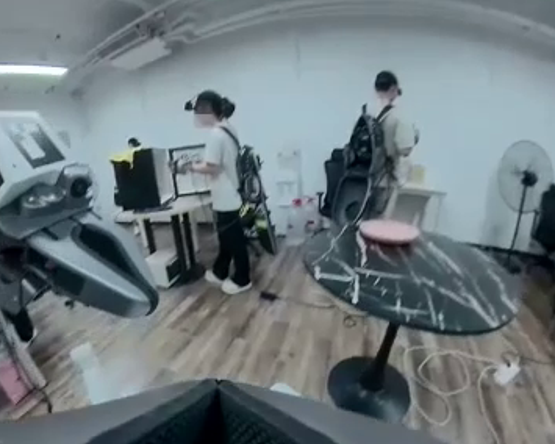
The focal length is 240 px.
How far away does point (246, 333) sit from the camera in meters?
1.39

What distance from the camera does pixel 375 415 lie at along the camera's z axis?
85.7 cm

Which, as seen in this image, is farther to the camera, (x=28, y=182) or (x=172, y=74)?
(x=172, y=74)

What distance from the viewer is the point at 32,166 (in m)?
0.11

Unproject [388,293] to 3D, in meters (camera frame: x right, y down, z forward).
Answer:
(0.304, 0.178, 0.613)

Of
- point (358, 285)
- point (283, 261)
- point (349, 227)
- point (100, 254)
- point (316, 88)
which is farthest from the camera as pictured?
point (316, 88)

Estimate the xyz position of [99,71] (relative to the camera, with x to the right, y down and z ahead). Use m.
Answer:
(-3.193, -3.157, 3.537)

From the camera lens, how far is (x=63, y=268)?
11.5 cm

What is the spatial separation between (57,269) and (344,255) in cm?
83.4

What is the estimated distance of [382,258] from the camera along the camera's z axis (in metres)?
0.82

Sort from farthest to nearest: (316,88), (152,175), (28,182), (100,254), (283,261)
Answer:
(316,88) > (283,261) > (152,175) > (100,254) > (28,182)

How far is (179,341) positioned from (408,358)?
4.639ft

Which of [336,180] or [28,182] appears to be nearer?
[28,182]

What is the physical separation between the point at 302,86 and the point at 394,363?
10.102 feet

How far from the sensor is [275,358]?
1200 millimetres

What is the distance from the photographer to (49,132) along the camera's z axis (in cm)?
14.7

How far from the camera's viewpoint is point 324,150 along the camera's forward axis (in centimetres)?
309.4

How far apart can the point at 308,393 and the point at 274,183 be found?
2646 mm

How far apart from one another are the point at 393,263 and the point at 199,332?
4.016 feet

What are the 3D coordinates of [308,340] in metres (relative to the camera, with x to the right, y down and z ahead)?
(0.219, 0.718, 1.371)

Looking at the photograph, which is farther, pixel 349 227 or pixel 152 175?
pixel 152 175

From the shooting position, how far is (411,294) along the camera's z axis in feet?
1.98

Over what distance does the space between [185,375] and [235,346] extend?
35.7cm
